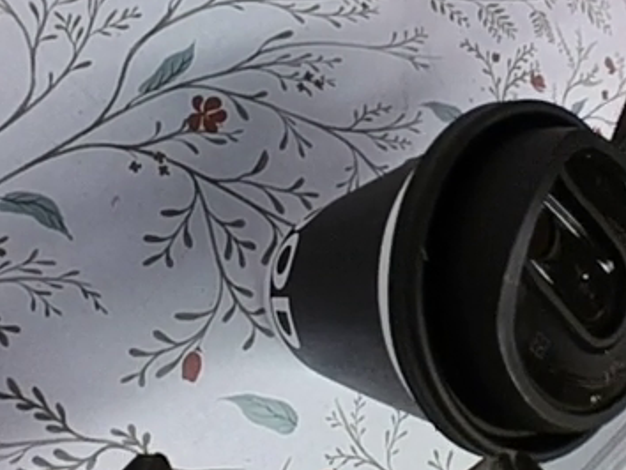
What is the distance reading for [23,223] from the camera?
184mm

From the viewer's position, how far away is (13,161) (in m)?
0.18

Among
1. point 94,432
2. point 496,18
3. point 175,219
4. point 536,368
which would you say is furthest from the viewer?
point 496,18

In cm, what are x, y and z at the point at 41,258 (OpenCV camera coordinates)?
(-9.0, 0.9, 18.6)

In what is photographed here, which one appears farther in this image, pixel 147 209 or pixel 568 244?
pixel 147 209

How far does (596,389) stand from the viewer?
0.12m

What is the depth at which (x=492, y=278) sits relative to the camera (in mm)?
109

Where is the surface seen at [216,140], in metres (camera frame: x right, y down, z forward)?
(-0.036, -0.035, 0.218)

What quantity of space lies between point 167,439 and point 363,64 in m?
0.17

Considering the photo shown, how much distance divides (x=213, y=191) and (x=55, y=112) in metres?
0.06

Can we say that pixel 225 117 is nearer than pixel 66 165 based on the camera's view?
No

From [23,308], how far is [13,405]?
32mm

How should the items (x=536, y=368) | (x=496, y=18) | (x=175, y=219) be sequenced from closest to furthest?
(x=536, y=368)
(x=175, y=219)
(x=496, y=18)

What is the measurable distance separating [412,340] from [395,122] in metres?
0.16

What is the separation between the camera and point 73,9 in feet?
0.65

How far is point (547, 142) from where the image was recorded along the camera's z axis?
0.12 m

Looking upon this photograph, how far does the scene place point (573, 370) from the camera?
0.12m

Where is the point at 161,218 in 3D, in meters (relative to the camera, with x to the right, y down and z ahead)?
(-0.053, -0.005, 0.207)

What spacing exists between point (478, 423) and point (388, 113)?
165mm

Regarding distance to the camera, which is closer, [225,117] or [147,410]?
[147,410]

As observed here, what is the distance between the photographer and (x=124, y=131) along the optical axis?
0.666ft

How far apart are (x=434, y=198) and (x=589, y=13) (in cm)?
30.1

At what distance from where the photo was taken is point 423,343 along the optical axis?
11.6 centimetres
